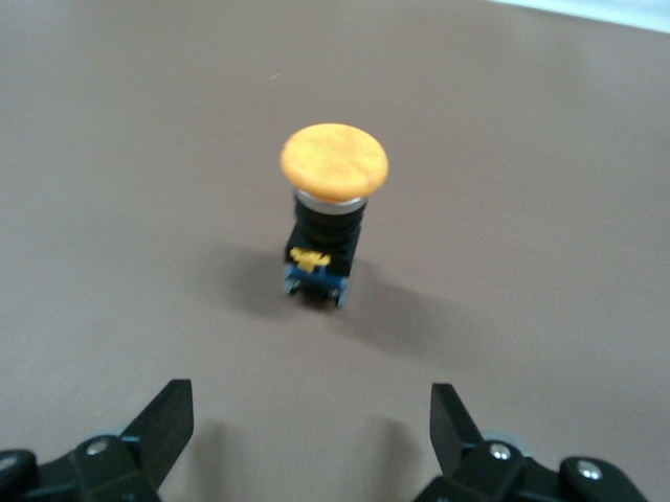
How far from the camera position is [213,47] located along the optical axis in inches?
13.99

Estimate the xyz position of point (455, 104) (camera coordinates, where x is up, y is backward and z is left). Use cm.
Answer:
(12.3, -32.7, -9.5)

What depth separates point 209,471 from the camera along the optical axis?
14.3 centimetres

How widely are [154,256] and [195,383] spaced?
0.240ft

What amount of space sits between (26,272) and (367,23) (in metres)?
0.381

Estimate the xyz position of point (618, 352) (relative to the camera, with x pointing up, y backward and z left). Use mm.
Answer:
(-46, -190, -132)

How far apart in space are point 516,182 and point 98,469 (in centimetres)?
26.4

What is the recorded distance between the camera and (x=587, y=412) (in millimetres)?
169

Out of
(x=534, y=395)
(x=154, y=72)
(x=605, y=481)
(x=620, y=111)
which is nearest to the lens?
(x=605, y=481)

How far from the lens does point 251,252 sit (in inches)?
8.25

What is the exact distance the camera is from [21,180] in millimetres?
230

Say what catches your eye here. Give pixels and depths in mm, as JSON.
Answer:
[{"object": "button", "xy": [333, 209], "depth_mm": 150}]

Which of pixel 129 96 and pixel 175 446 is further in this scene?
pixel 129 96

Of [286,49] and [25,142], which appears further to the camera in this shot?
[286,49]

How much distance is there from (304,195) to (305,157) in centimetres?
1.3

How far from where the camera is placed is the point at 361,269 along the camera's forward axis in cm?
20.9

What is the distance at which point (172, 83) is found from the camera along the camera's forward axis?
0.311 meters

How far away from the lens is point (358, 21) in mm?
417
